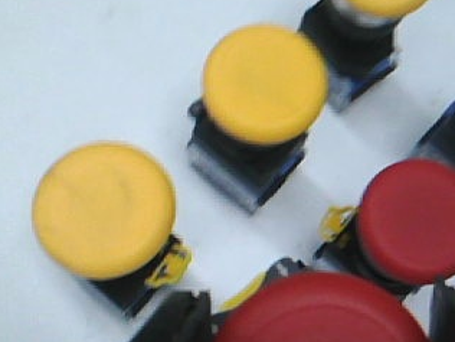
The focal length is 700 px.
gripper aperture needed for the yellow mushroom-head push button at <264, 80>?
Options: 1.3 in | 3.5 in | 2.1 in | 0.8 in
1.3 in
